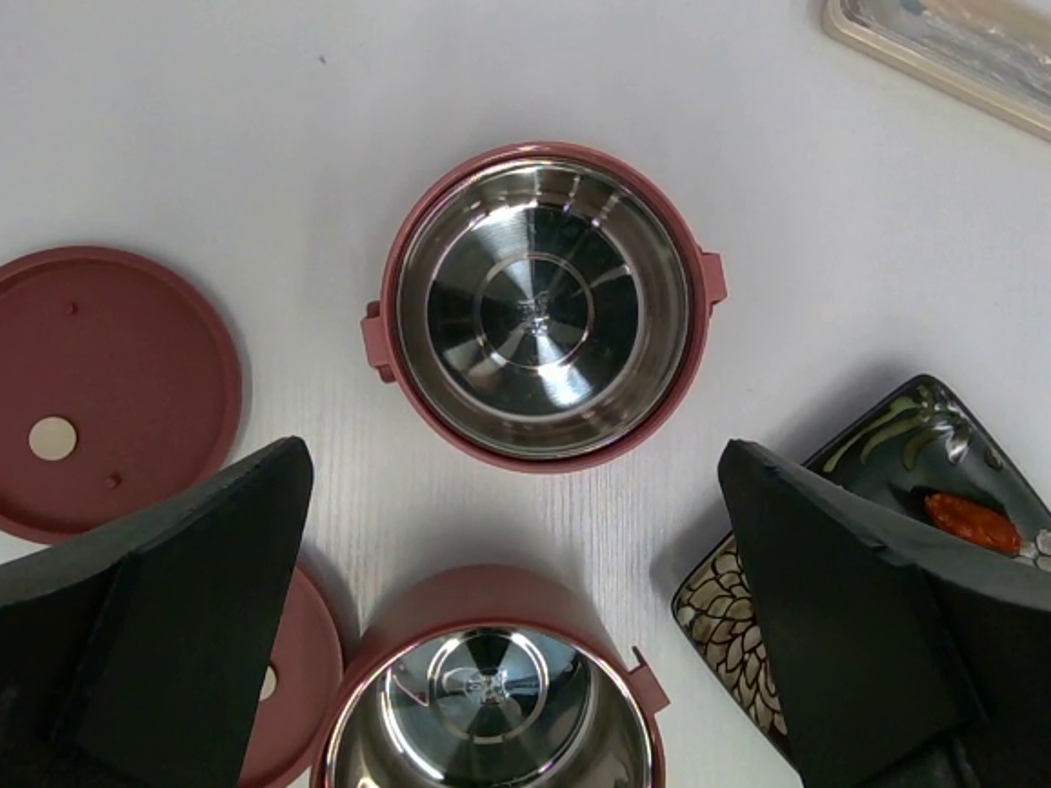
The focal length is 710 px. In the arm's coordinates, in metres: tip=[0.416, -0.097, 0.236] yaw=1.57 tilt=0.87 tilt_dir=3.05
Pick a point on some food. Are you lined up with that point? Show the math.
Food: pixel (970, 521)
Spot straight below the gripper: (482, 406)
Error right in the image ≈ 0.258 m
Error up in the image ≈ -0.060 m
Image right, in the arm's axes = (cos(yaw), sin(yaw)) = (cos(1.57), sin(1.57)) = (0.001, 1.000)
Image up, in the arm's axes = (-sin(yaw), cos(yaw)) = (-1.000, 0.001)
Move = error right × image right + error up × image up = 0.258 × (0.001, 1.000) + (-0.060) × (-1.000, 0.001) = (0.060, 0.258) m
Goal = tip + move = (0.416, -0.097) + (0.060, 0.258) = (0.476, 0.161) m
Distance to move = √(0.060² + 0.258²) = 0.265 m
Lined up (within 0.02 m)? 0.265 ≥ 0.02, so no
